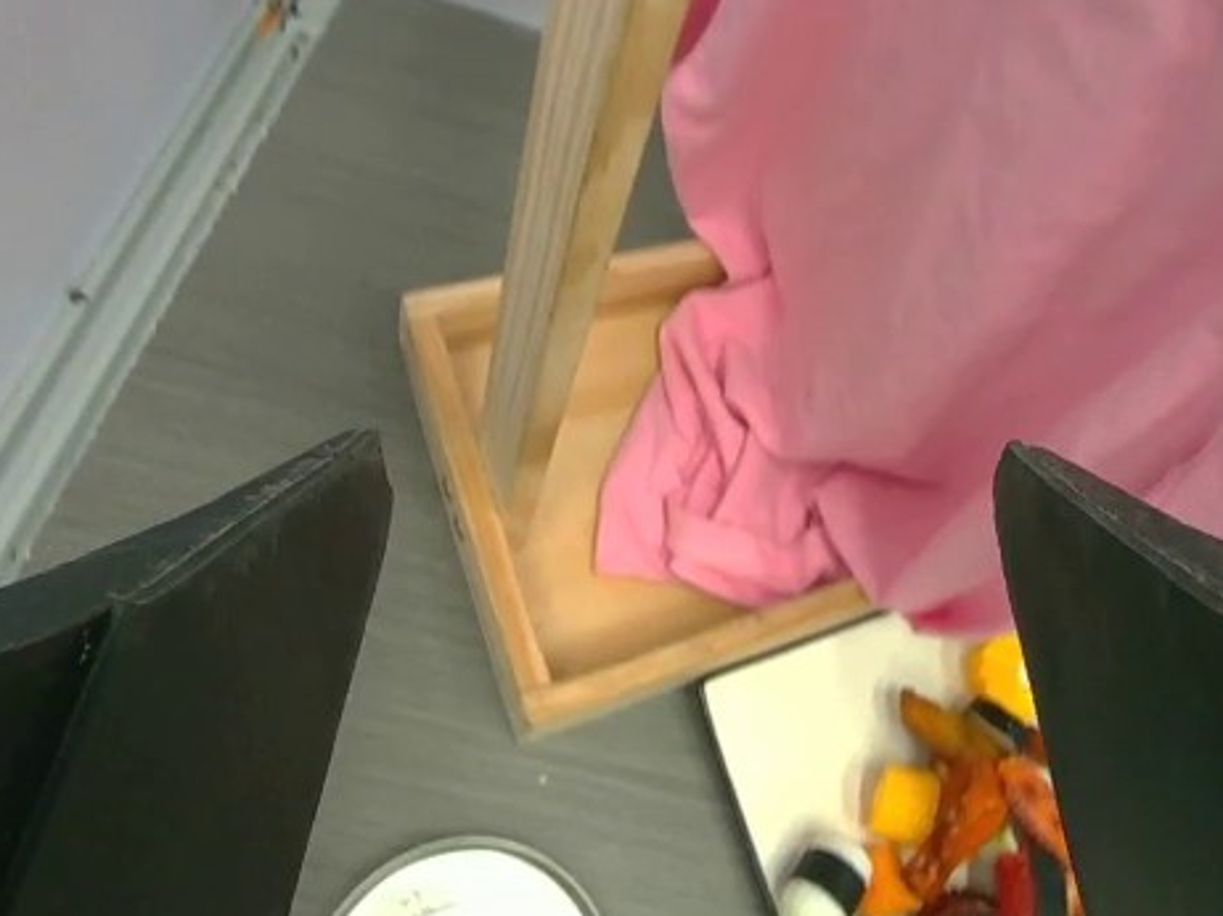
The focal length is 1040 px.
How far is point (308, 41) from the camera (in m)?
0.696
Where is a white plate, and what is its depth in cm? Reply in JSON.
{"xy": [806, 718], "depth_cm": 53.9}
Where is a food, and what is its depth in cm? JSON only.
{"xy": [906, 790], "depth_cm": 51.1}
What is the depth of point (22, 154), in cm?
50.0
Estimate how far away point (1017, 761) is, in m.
0.529
